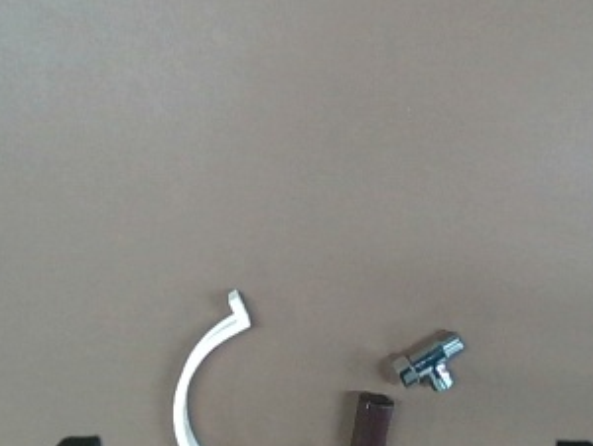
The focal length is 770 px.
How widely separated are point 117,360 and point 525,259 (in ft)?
1.13

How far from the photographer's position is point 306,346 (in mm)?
635

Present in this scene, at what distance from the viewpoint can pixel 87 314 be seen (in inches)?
24.68

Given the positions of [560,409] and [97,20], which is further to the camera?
[560,409]

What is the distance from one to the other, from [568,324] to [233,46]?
364 millimetres

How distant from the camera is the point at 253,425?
0.64m

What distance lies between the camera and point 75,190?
0.62 metres

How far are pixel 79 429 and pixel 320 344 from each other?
0.20 meters

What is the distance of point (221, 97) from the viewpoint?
2.006 feet

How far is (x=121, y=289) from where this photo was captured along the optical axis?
2.052 ft

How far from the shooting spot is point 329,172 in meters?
0.62

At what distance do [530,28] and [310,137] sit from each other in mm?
204

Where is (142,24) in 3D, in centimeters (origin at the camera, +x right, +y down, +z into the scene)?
(-11.8, -15.5, 60.4)

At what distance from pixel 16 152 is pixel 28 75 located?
6.0cm

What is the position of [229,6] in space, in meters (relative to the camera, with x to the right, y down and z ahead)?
(-0.052, -0.170, 0.604)

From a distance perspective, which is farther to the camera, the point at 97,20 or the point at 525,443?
the point at 525,443

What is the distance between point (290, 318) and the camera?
63.2cm

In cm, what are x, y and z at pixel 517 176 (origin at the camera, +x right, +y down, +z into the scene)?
(18.5, -3.9, 62.5)

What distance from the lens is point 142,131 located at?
61.3cm

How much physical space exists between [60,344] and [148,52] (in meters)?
0.24
